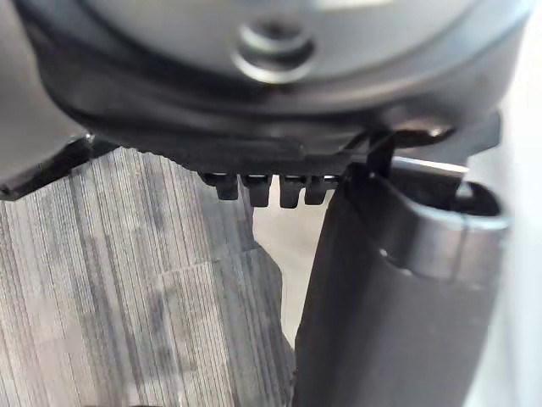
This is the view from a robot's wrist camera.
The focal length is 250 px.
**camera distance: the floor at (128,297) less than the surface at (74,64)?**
Nope.

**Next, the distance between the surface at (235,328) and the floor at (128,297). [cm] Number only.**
25.2

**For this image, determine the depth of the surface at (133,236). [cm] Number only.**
56.7

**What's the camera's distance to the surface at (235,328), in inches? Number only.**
23.4

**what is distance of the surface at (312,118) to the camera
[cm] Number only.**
4.8

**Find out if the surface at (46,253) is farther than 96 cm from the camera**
Nope.

